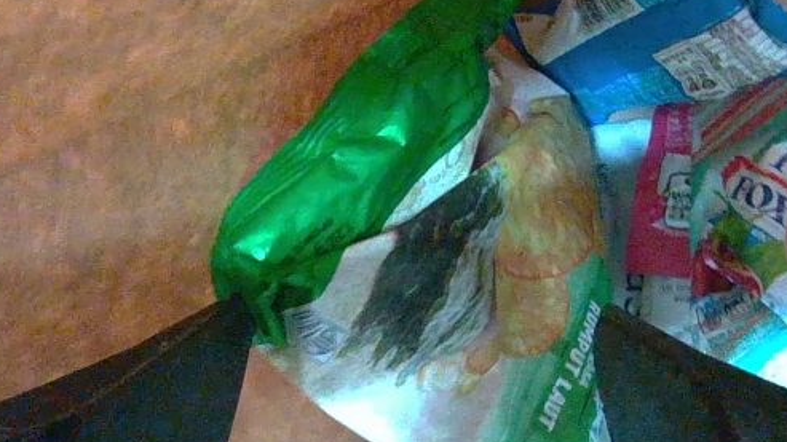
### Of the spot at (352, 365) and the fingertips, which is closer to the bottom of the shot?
The spot at (352, 365) is nearer the bottom of the shot than the fingertips.

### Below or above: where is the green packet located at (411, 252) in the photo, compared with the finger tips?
In the photo, the green packet located at (411, 252) is above the finger tips.

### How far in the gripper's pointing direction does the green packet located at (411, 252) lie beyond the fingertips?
Around 12 mm forward.

